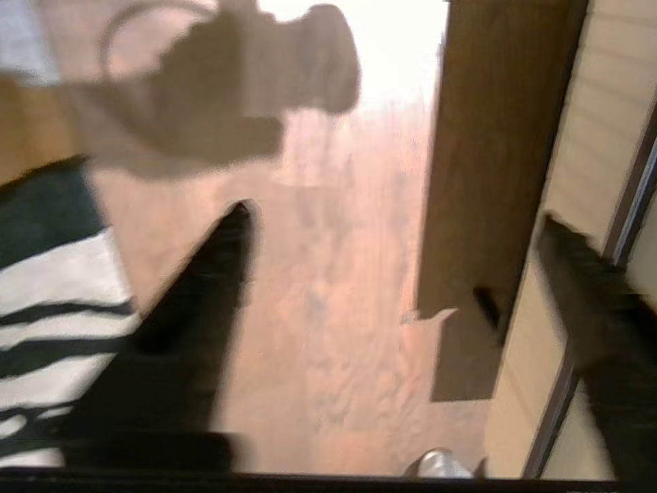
### What is the distance between the camera and the point at (144, 244)?
The point at (144, 244) has a depth from the camera of 51.1 cm.

### Would you say the point at (394, 105) is behind the point at (33, 428), depth-wise, from the camera's view? (yes/no)
no

### What's the depth of the point at (51, 19) in this frame?
The distance between the lens and the point at (51, 19) is 39.4 cm.

